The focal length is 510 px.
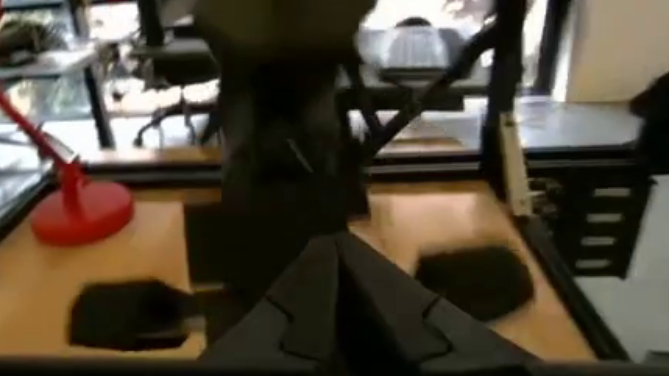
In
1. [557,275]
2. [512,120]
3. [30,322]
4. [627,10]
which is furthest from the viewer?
[627,10]

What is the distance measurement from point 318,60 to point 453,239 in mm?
522

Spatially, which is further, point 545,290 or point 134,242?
point 134,242

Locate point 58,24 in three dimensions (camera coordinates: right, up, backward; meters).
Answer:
(-1.852, 1.099, -3.150)

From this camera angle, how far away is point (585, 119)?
323.6 cm

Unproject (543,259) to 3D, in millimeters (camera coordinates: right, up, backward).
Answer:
(241, -84, -622)

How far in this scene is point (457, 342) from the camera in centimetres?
6.6

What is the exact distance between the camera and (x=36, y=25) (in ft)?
6.938

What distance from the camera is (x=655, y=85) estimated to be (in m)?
0.743

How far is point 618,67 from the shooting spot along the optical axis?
3.275 meters

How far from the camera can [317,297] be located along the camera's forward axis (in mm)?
77

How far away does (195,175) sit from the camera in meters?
0.806

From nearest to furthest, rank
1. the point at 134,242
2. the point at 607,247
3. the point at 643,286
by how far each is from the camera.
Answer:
1. the point at 134,242
2. the point at 607,247
3. the point at 643,286

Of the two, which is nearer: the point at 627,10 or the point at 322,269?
the point at 322,269

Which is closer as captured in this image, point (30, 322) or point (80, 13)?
point (30, 322)

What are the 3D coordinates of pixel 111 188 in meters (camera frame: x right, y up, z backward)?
(-0.349, 0.000, -0.751)

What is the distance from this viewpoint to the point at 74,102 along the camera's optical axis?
313.5cm

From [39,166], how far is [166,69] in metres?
2.427

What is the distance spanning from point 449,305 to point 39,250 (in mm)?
715

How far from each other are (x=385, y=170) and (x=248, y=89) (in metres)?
0.628

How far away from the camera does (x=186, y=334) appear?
0.705 ft

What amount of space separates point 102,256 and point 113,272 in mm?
42

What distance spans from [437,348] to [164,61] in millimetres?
1131
